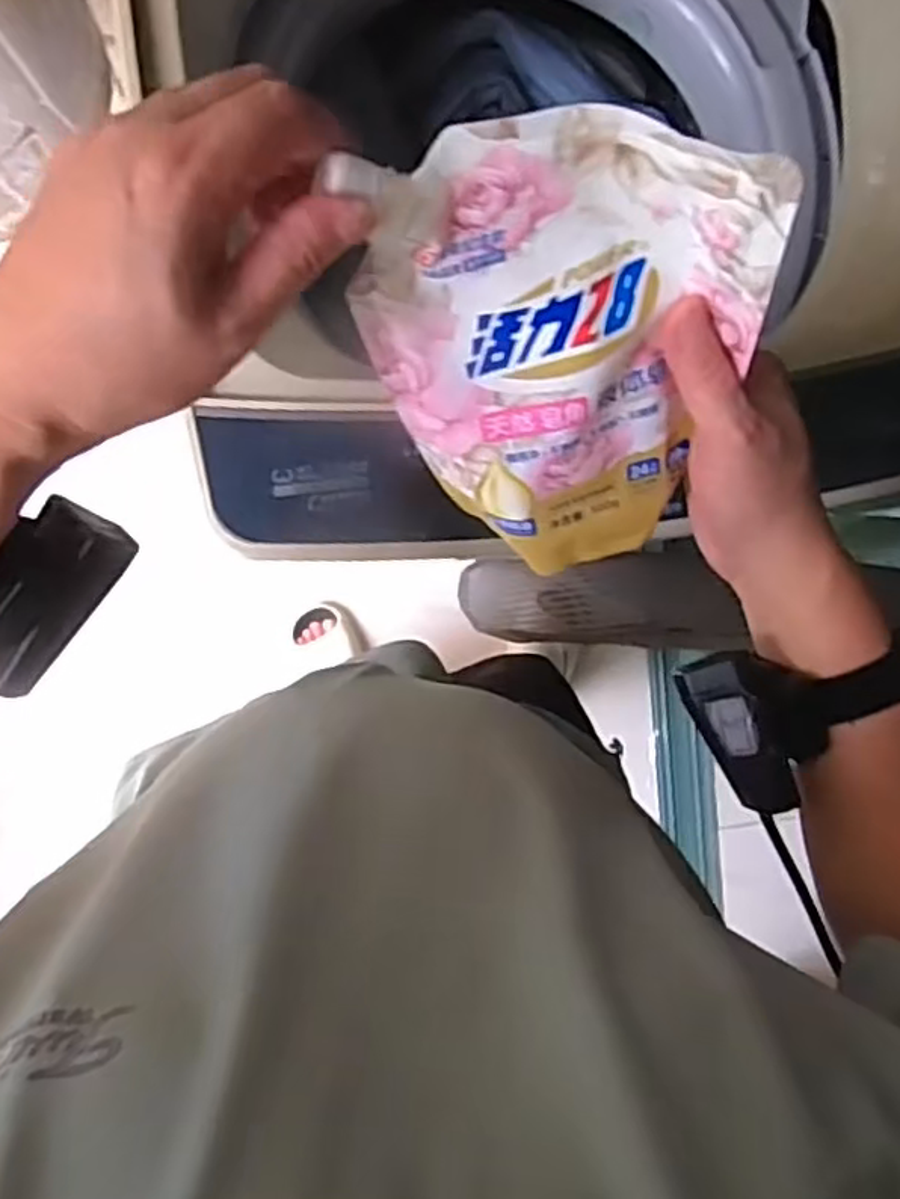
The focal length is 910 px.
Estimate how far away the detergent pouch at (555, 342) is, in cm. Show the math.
Opposite edges: (323, 183), (802, 183)
Actual span: about 18.4 cm
Span in pixels = 802 - 323 = 479 px
Distance = focal length * actual span / span in pixels = 910 * 18.4 / 479 = 35.0 cm
